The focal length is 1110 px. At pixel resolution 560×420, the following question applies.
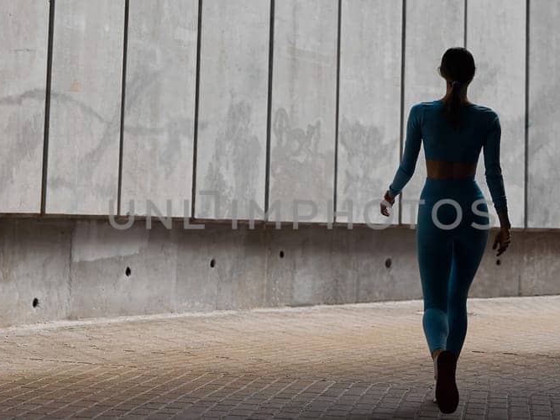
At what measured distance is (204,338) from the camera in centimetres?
907

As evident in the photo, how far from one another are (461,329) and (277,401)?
100cm

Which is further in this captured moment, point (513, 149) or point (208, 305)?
point (513, 149)

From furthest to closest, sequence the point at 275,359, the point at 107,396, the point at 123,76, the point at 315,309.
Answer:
1. the point at 315,309
2. the point at 123,76
3. the point at 275,359
4. the point at 107,396

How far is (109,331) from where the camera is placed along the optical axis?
9.33 m

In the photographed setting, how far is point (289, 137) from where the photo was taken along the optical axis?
460 inches

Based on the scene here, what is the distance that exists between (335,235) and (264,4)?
2798 millimetres

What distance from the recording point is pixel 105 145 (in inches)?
391

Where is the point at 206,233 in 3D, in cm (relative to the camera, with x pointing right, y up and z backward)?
(-75, -24, -1140)

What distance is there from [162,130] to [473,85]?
15.3 ft

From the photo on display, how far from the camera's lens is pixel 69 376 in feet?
21.2

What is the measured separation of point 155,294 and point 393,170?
135 inches

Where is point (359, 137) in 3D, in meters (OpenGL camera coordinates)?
(0.89, 0.81, -12.38)

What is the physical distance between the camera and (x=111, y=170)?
32.8 ft

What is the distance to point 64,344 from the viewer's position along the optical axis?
8325 mm

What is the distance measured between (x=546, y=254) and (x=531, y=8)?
3.24m

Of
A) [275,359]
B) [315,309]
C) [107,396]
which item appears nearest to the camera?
[107,396]

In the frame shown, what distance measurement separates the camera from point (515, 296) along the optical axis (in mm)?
14388

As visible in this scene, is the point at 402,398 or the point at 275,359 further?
the point at 275,359

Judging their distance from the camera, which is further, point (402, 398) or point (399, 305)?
point (399, 305)

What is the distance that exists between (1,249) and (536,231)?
728cm

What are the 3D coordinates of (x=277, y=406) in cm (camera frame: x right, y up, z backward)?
(-1, -94, -534)

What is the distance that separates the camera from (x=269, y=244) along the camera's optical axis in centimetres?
1200
